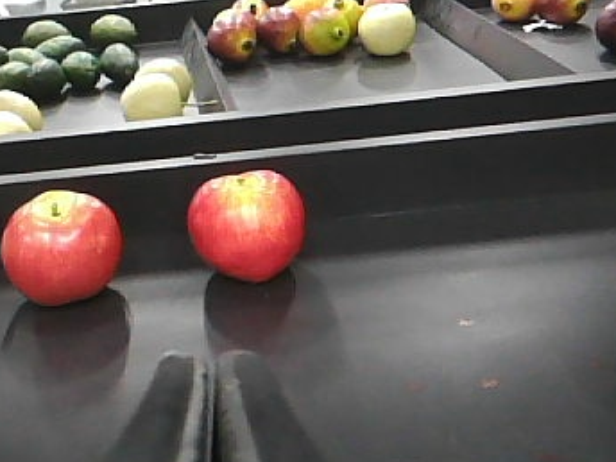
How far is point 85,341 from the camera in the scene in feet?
2.218

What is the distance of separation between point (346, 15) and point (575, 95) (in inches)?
21.25

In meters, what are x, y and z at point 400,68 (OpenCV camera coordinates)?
(0.133, -0.238, 1.313)

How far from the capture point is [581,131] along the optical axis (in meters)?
0.847

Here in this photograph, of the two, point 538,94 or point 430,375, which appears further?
point 538,94

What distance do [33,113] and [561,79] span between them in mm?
606

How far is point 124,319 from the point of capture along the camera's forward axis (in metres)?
0.705

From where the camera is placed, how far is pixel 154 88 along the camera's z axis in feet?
3.430

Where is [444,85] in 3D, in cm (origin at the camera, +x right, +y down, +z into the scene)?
(18.3, -19.8, 122.2)

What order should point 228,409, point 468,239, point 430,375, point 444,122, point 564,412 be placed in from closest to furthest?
point 228,409 → point 564,412 → point 430,375 → point 468,239 → point 444,122

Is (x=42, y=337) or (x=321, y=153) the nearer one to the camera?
(x=42, y=337)

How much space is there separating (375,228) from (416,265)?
86 mm

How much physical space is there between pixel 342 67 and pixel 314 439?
0.865 meters

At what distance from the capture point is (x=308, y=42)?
4.520 feet

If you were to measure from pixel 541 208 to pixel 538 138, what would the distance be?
6.5 centimetres

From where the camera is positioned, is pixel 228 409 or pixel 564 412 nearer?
pixel 228 409

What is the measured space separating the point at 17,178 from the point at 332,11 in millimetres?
713

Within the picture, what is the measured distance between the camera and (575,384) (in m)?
0.596

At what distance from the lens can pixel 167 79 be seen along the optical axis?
1056 mm

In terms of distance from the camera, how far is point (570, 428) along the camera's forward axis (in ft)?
1.826

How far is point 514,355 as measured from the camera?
24.80 inches

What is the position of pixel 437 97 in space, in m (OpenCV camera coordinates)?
(0.133, -0.139, 0.935)

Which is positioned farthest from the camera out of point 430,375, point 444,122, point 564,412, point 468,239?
point 444,122
